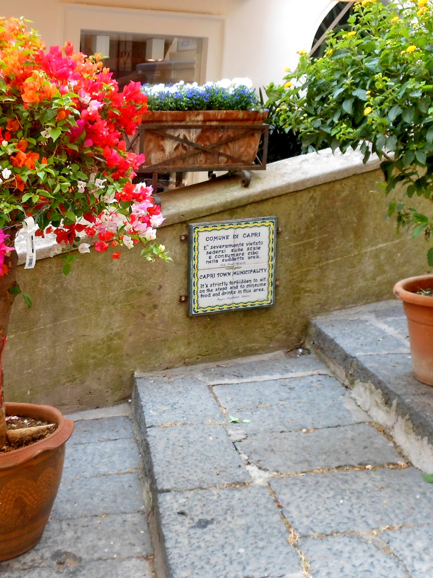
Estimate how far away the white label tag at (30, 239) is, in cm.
256.9
